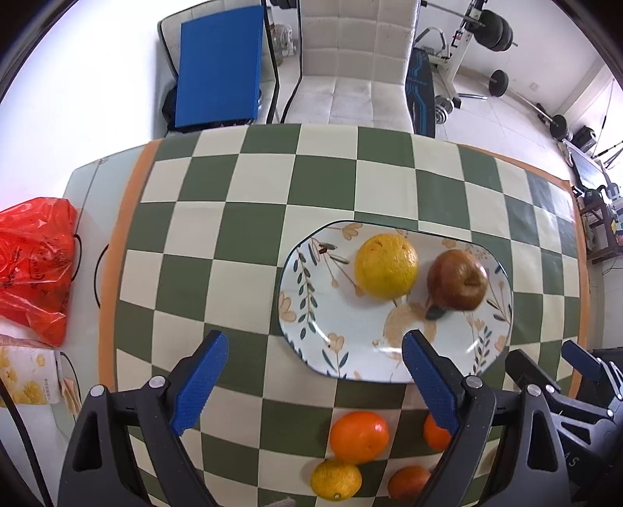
Operator: Distance of the big yellow orange near (386,265) from the lens?
Robot: From where the picture was taken, the big yellow orange near (386,265) is about 19.2 cm away.
Operator: I'd like the distance from the camera to the checked tablecloth near (218,187).
Robot: The checked tablecloth near (218,187) lies at roughly 28.4 cm from the camera.
Operator: quick q: point (417,355) under 6.1 cm from the cam? Reply YES or NO.
Robot: NO
Operator: Can you tell if point (237,173) is closer to the camera than the brownish apple near (458,279)? Reply YES or NO.
Robot: NO
Operator: Find which of point (289,279) and point (345,160) lies farther from the camera.
Robot: Of point (289,279) and point (345,160), the camera is farther from point (345,160).
Operator: For this photo, is point (161,214) or point (477,113) closer to the camera?
Robot: Comparing point (161,214) with point (477,113), the nearer to the camera is point (161,214).
